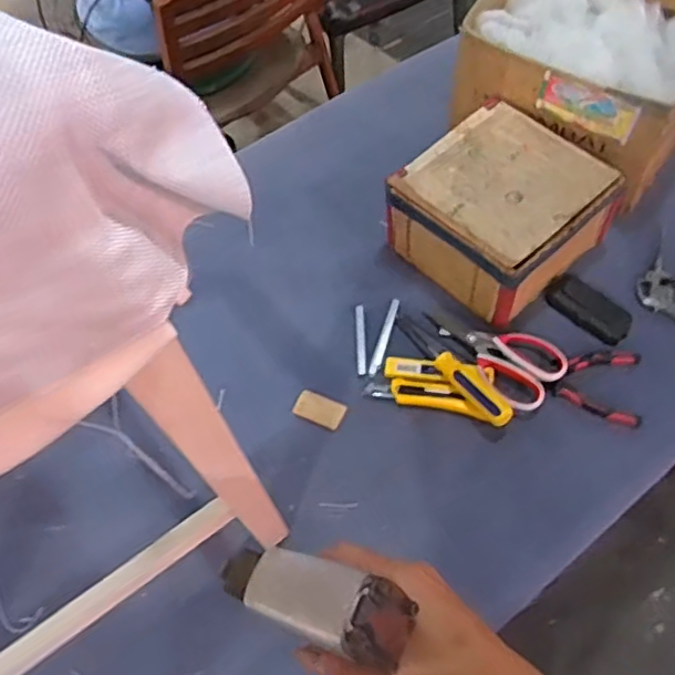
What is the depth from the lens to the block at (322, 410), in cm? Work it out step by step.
Edges: (296, 399), (343, 420)
Real size across the view ~ 6.2 cm
Size in pixels = sqrt((343 - 296)**2 + (420 - 399)**2) = 51 px
Focal length ~ 670 px
Depth = focal length * real size / size in pixels = 670 * 6.2 / 51 = 81.5 cm
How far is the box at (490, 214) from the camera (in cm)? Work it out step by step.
Edges: (423, 151), (570, 266)
Real size across the view ~ 24.8 cm
Size in pixels = sqrt((570 - 423)**2 + (266 - 151)**2) = 187 px
Depth = focal length * real size / size in pixels = 670 * 24.8 / 187 = 88.9 cm
